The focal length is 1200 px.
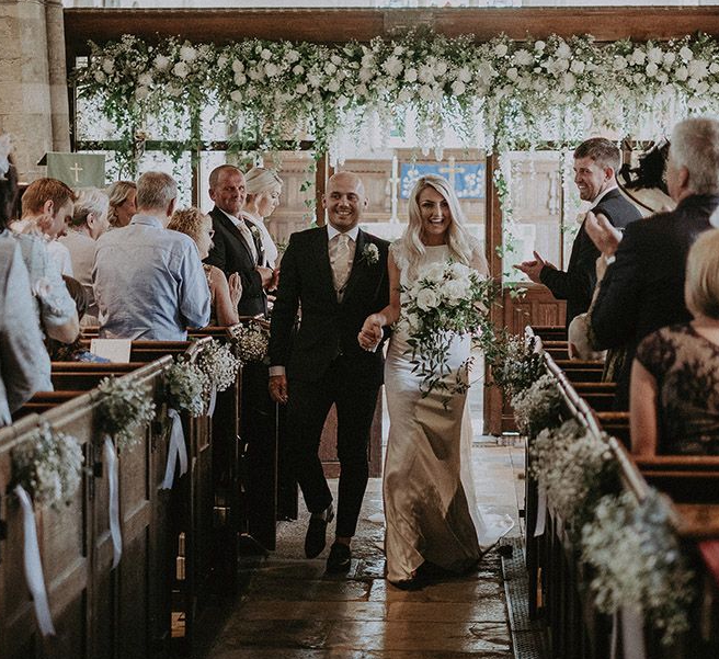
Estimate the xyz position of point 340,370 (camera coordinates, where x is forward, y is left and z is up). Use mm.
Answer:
(5517, 88, -186)

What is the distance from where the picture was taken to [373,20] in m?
8.42

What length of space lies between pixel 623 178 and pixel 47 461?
2.52m

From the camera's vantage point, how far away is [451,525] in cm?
563

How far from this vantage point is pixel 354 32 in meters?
8.47

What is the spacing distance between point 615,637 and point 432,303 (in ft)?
8.94

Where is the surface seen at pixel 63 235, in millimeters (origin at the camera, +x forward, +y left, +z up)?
(5620, 1391, 442)

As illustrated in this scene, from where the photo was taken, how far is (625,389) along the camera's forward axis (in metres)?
3.63

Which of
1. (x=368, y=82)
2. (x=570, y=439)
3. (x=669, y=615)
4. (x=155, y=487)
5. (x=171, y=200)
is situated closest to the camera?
(x=669, y=615)

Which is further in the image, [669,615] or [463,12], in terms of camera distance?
[463,12]

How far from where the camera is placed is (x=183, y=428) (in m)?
4.54

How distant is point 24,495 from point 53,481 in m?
0.07

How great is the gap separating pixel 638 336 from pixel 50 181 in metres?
2.50

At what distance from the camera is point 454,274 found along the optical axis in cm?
519

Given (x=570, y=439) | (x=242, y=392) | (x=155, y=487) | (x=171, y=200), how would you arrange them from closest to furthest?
1. (x=570, y=439)
2. (x=155, y=487)
3. (x=171, y=200)
4. (x=242, y=392)

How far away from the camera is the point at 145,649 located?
408 cm

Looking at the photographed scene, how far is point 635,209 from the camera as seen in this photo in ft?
18.0

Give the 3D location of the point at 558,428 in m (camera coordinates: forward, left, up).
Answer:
(3.55, -0.59, -0.29)

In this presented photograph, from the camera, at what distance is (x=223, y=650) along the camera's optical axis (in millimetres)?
4559

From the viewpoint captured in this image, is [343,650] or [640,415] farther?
[343,650]

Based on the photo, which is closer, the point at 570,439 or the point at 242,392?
the point at 570,439

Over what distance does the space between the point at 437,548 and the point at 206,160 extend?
4.34 m

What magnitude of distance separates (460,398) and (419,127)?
3447 millimetres
